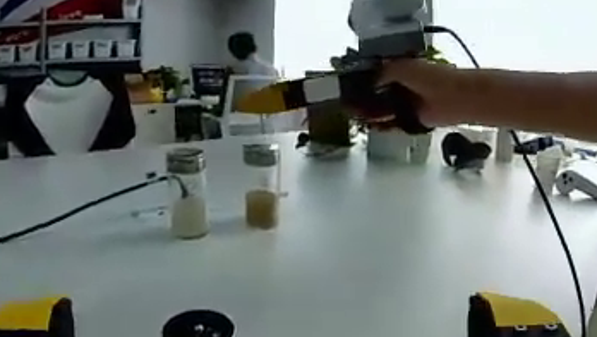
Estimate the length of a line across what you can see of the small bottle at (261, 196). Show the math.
True size ≈ 12.4 cm
Edge pixels: (261, 145), (261, 227)
Apparent size = 227 − 145 = 82 px
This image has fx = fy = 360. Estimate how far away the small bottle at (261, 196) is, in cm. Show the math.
Distance = focal length × true size / apparent size = 360 × 12.4 / 82 = 54.4 cm
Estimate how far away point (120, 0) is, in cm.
462.9
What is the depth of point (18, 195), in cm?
59.8
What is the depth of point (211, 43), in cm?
528.8
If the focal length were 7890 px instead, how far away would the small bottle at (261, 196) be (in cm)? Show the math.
Distance = focal length × true size / apparent size = 7890 × 12.4 / 82 = 1193.1 cm
